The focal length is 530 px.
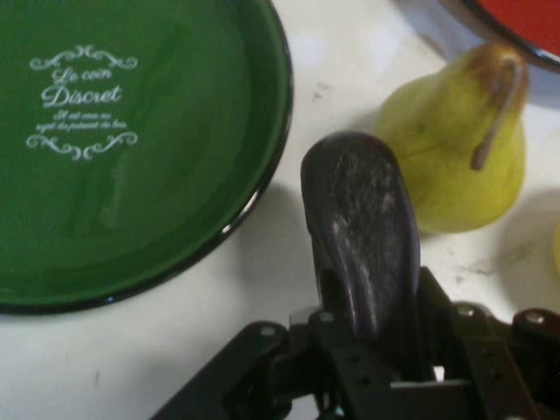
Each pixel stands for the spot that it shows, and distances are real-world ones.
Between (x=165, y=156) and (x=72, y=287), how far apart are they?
0.078 metres

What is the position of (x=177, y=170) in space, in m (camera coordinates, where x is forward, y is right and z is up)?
(0.265, -0.052, 0.020)

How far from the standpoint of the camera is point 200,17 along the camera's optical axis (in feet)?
0.951

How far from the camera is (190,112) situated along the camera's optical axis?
0.903 ft

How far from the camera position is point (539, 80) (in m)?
0.315

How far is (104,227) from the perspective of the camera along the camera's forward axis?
0.253 meters

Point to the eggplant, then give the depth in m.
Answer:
(363, 224), 0.168 m

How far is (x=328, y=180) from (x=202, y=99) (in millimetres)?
128

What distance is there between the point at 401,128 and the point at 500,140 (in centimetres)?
4.3

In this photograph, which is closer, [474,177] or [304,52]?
[474,177]

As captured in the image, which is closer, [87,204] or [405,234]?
[405,234]

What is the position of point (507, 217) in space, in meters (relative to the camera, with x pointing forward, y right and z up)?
(0.287, 0.122, -0.004)

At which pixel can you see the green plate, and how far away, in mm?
(130, 149), 266 mm

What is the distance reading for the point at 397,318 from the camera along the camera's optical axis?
0.157 metres

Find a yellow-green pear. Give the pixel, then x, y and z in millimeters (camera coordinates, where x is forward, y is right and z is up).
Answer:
[459,140], at (213, 72, 28)

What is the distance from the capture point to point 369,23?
312mm

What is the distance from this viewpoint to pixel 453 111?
21.1cm

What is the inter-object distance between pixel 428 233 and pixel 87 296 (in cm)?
16.9

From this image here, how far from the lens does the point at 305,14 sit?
0.309m

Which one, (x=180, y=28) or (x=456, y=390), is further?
(x=180, y=28)
